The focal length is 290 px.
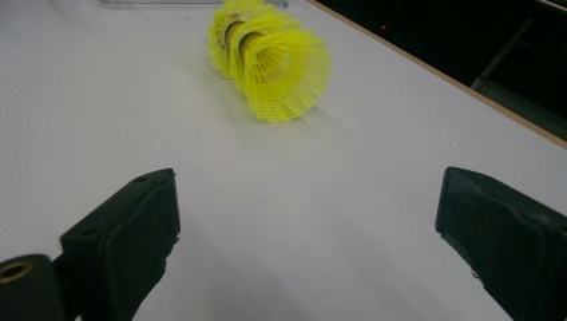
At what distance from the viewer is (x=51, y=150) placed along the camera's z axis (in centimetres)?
14.6

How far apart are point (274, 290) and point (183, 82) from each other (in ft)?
0.543

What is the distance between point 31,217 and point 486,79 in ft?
5.569

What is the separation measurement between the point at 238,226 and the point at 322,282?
4.8 centimetres

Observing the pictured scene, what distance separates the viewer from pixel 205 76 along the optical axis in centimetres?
23.3

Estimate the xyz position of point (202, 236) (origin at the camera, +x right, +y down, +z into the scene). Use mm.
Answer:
(-37, 35, 135)

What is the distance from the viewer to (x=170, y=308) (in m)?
0.111

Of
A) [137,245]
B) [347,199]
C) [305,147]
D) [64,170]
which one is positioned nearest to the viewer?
[137,245]

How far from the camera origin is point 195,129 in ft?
0.608

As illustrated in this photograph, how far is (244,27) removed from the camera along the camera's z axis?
0.697 feet

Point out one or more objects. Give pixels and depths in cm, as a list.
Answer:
- shuttlecocks (274,60): 22.6 cm

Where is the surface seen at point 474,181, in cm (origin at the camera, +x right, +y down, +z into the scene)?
(5.2, 0.6, 7.9)

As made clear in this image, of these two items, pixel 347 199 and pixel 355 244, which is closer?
pixel 355 244

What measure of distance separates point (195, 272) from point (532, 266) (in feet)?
0.365

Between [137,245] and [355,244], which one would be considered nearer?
[137,245]

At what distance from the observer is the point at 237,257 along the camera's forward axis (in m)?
0.132

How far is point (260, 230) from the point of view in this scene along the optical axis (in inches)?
5.69

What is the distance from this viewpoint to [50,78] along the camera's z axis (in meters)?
0.184
